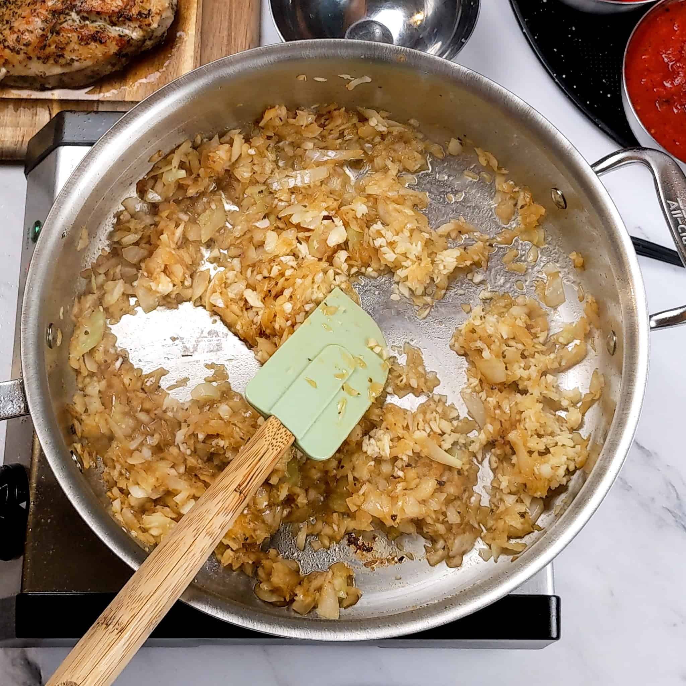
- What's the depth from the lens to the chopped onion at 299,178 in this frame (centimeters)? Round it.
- The estimated depth of the chopped onion at 299,178 from the camera is 54 centimeters.
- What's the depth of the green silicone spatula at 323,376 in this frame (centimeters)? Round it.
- The estimated depth of the green silicone spatula at 323,376 from the camera is 49 centimeters.
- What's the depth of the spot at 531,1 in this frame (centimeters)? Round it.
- The estimated depth of the spot at 531,1 from the camera is 57 centimeters.
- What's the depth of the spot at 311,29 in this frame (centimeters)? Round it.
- The estimated depth of the spot at 311,29 from the camera is 57 centimeters.
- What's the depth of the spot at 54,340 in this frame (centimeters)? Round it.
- The estimated depth of the spot at 54,340 from the camera is 49 centimeters.
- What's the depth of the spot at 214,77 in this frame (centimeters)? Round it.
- The estimated depth of the spot at 214,77 from the camera is 49 centimeters.
